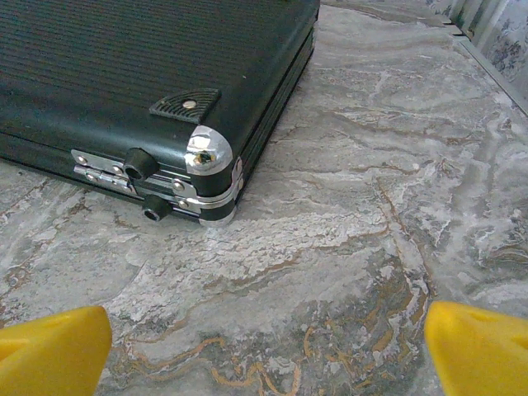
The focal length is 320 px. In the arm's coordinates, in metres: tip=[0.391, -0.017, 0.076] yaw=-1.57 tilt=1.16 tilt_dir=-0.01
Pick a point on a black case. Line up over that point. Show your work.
Black case: at (149, 103)
Going straight down, the gripper lands at: (266, 371)
Gap right in the image ≈ -0.054 m
Gap up in the image ≈ 0.096 m
Image right, in the arm's axes = (cos(yaw), sin(yaw)) = (cos(-1.57), sin(-1.57)) = (0.001, -1.000)
Image up, in the arm's axes = (-sin(yaw), cos(yaw)) = (1.000, 0.001)
Move = gap right · image right + gap up · image up = -0.054 · (0.001, -1.000) + 0.096 · (1.000, 0.001) = (0.096, 0.054) m
Goal = tip + move = (0.391, -0.017) + (0.096, 0.054) = (0.487, 0.037) m
Distance to move = √(0.096² + 0.054²) = 0.110 m
Lined up to begin with (within 0.02 m)? 0.110 ≥ 0.02, so no
